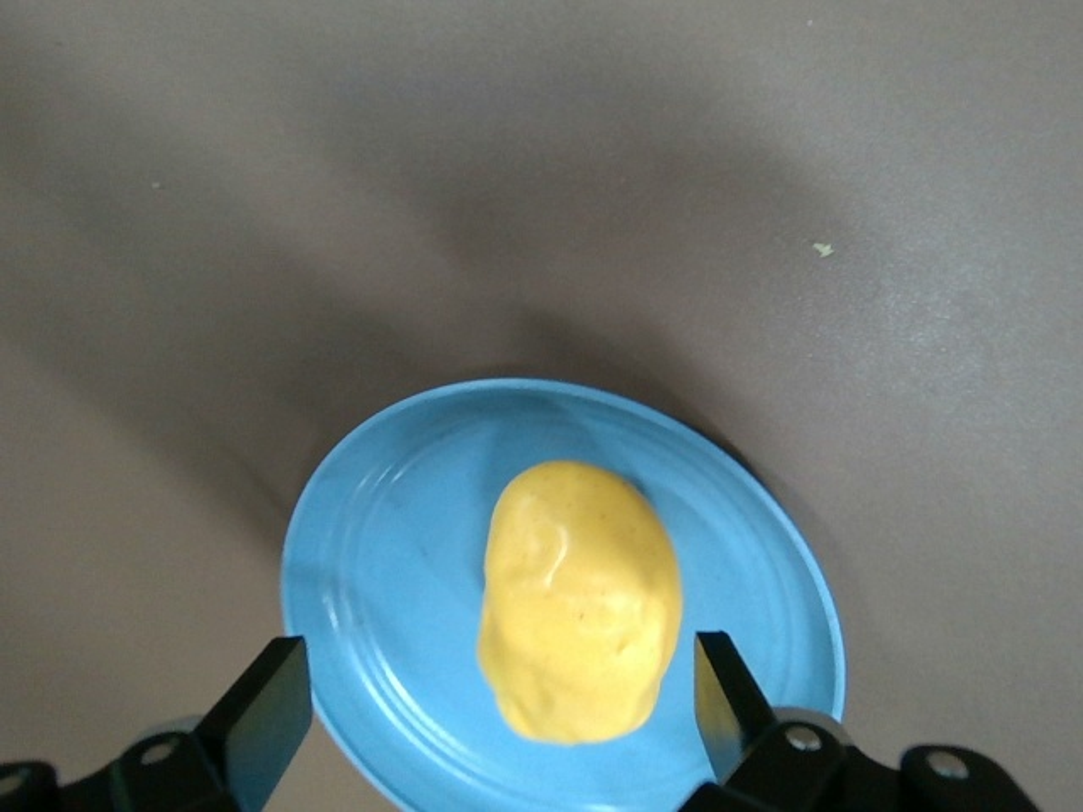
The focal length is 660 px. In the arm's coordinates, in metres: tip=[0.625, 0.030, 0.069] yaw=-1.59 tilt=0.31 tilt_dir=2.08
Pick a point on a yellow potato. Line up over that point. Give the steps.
Yellow potato: pixel (581, 609)
Going straight down, the gripper lands at: (527, 601)
Error right in the picture ≈ 0.015 m
Error up in the picture ≈ -0.001 m
Picture right, in the arm's axes = (cos(yaw), sin(yaw)) = (cos(-1.59), sin(-1.59)) = (-0.019, -1.000)
Picture up, in the arm's axes = (-sin(yaw), cos(yaw)) = (1.000, -0.019)
Move = error right * picture right + error up * picture up = 0.015 * (-0.019, -1.000) + (-0.001) * (1.000, -0.019) = (-0.001, -0.015) m
Target = tip + move = (0.625, 0.030) + (-0.001, -0.015) = (0.624, 0.015) m
Length of the move = sqrt((-0.001)^2 + (-0.015)^2) = 0.015 m
Lined up already (within 0.02 m)? 0.015 < 0.02, so yes
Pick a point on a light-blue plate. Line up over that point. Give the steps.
Light-blue plate: pixel (384, 540)
Going straight down, the gripper lands at: (527, 601)
Error right in the picture ≈ -0.069 m
Error up in the picture ≈ -0.011 m (measured in the arm's xy plane; from this camera angle, the point appears above the landing spot)
Picture right, in the arm's axes = (cos(yaw), sin(yaw)) = (cos(-1.59), sin(-1.59)) = (-0.019, -1.000)
Picture up, in the arm's axes = (-sin(yaw), cos(yaw)) = (1.000, -0.019)
Move = error right * picture right + error up * picture up = -0.069 * (-0.019, -1.000) + (-0.011) * (1.000, -0.019) = (-0.010, 0.069) m
Target = tip + move = (0.625, 0.030) + (-0.010, 0.069) = (0.615, 0.099) m
Length of the move = sqrt((-0.010)^2 + 0.069^2) = 0.070 m
Lined up already (within 0.02 m)? 0.070 >= 0.02, so no
